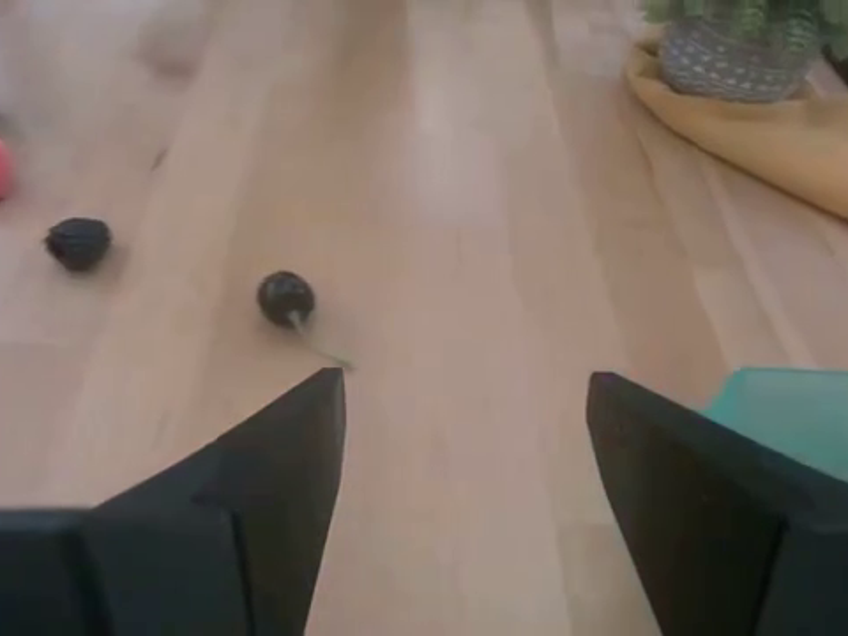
how wide the dark cherry seen at (287, 301) is (centimeters)?
Answer:
2.4 cm
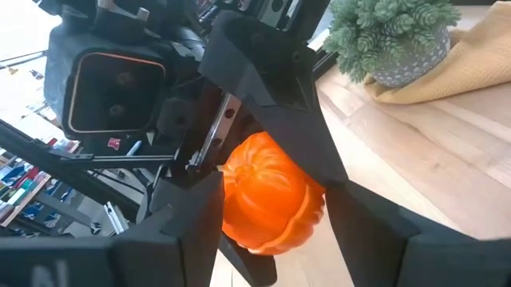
how wide the ribbed orange pumpkin is (centimeters)?
Answer:
4.9 cm
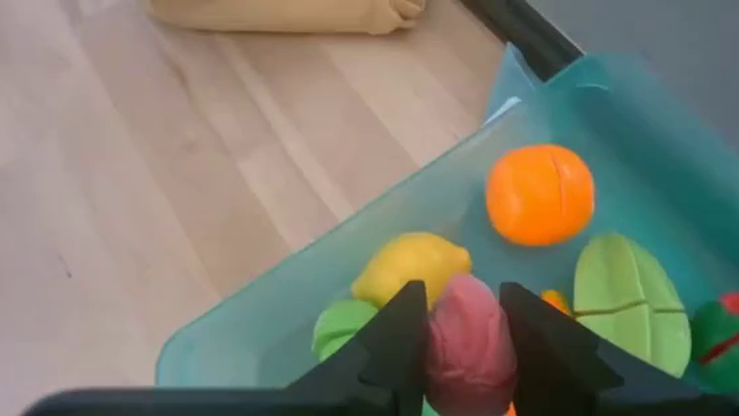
how wide the orange fruit seen at (541, 179) is (centimeters)?
Answer:
5.2 cm
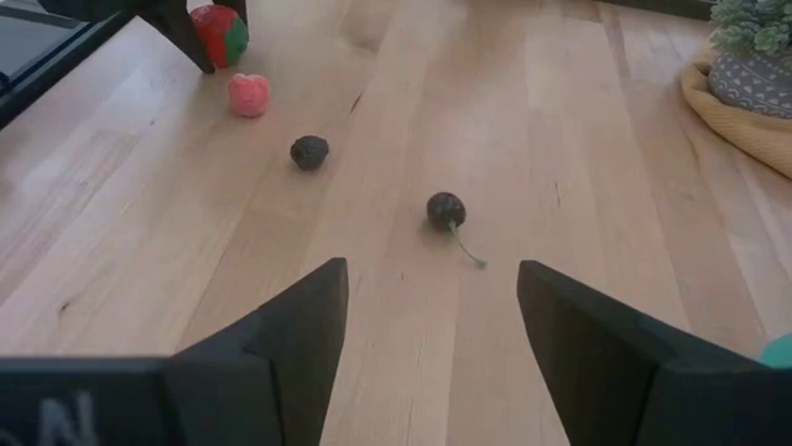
how wide the dark berry seen at (309, 148) is (centimeters)?
Answer:
2.5 cm
